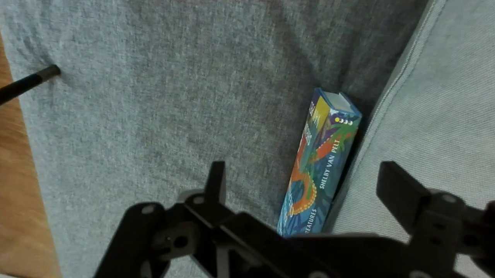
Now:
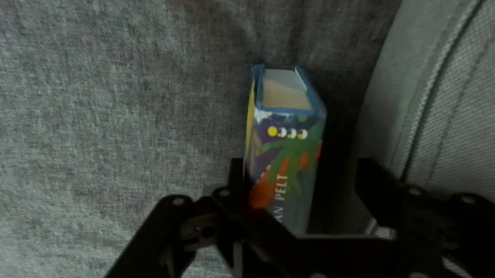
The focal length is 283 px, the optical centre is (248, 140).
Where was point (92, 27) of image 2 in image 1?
[231, 49]
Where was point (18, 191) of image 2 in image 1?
[157, 132]
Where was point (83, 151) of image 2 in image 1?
[201, 115]
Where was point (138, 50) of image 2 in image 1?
[251, 65]
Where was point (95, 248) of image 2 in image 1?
[187, 179]
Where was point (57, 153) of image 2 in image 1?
[187, 113]
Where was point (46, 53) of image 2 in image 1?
[203, 57]
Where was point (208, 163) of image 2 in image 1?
[271, 140]
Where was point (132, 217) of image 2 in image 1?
hidden
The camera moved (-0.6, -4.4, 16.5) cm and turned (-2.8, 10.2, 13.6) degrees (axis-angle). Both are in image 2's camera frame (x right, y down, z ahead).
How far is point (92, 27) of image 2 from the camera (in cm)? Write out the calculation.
Match in image 1: (231, 49)
Lens distortion: small
With the camera's turn undone = (231, 49) rotated by (2.8, -10.2, -13.6) degrees = (155, 43)
Shift in x = 155 − 92 = 63 px
Pixels from centre = 155 − 248 = -93 px
Depth = (focal length × move right − pixels from centre × move ahead) ÷ shift = (283 × (-0.6) − (-93) × 16.5) ÷ 63 = (-169.8 − (-1534.5)) ÷ 63 = 1364.7 ÷ 63 = 21.7 cm
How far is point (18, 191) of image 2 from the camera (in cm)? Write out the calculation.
Match in image 1: (157, 132)
Lens distortion: small
With the camera's turn undone = (157, 132) rotated by (2.8, -10.2, -13.6) degrees = (97, 147)
Shift in x = 97 − 18 = 79 px
Pixels from centre = 97 − 248 = -151 px
Depth = (focal length × move right − pixels from centre × move ahead) ÷ shift = (283 × (-0.6) − (-151) × 16.5) ÷ 79 = (-169.8 − (-2491.5)) ÷ 79 = 2321.7 ÷ 79 = 29.4 cm
